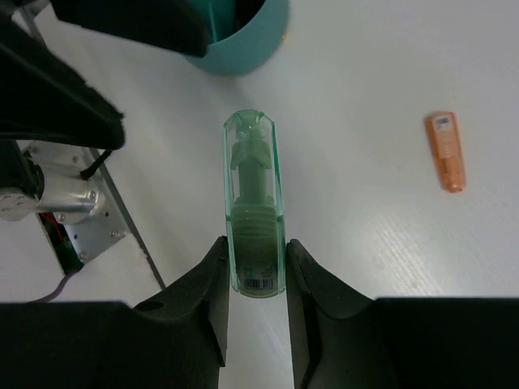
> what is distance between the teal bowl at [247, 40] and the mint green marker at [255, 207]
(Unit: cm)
around 24.9 cm
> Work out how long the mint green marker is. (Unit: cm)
around 8.0 cm
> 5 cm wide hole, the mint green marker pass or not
yes
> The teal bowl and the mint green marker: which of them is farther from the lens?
the teal bowl
